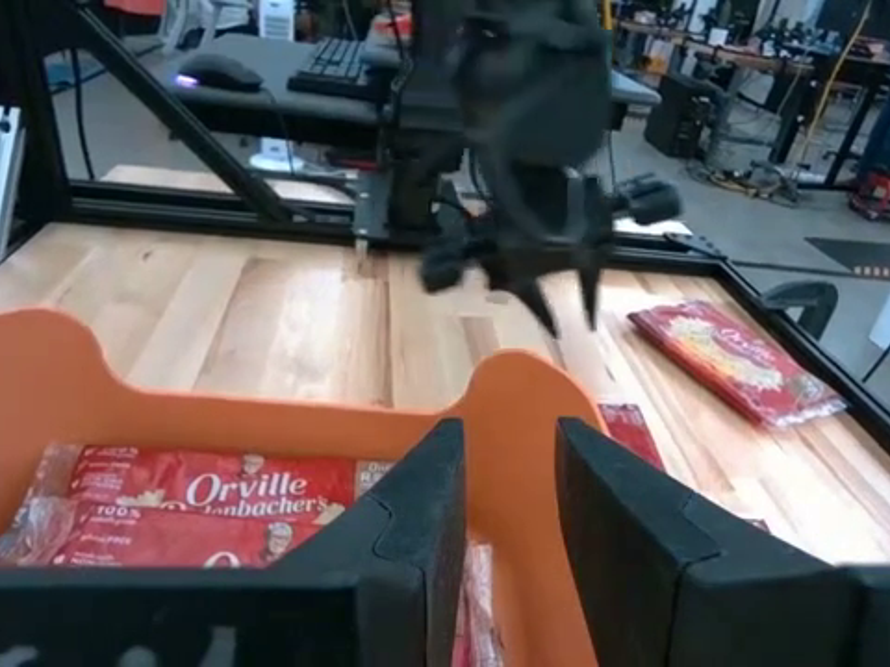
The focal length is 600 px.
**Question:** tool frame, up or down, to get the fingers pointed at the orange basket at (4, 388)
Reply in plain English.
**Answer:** You'd move down.

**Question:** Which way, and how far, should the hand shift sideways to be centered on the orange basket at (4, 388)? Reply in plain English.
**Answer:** About 213 millimeters left.

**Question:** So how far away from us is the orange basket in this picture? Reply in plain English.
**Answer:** Around 264 millimeters.

